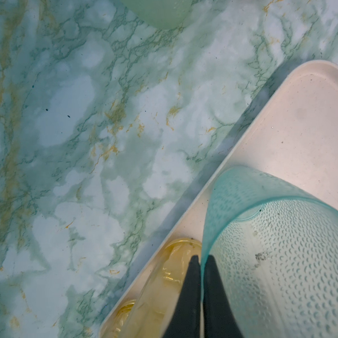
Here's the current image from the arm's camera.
Operator: For this photo, is pixel 37,273 or pixel 227,169 closer to the camera? Reply in plain English.
Robot: Between pixel 37,273 and pixel 227,169, the one that comes first in depth is pixel 227,169.
Operator: How much extra distance from the camera does pixel 110,270 have compared with pixel 143,13 (meters)? Reply in plain English.
Robot: The depth gap between pixel 143,13 and the farther pixel 110,270 is 0.080m.
Operator: Along the viewing direction, how far away is pixel 117,144 (meters)? Reply in plain English.
Robot: The depth of pixel 117,144 is 0.211m.
Operator: At what distance from the camera does pixel 265,32 appear (meters)? Reply in plain English.
Robot: Looking through the camera, pixel 265,32 is about 0.161m away.
Operator: Pixel 101,276 closer than 0.2m to the lens?
Robot: No.
Operator: What is the distance between pixel 101,276 and pixel 117,144, measured point to point (meters)? Reply in plain English.
Robot: Measured point to point, pixel 101,276 and pixel 117,144 are 0.150m apart.
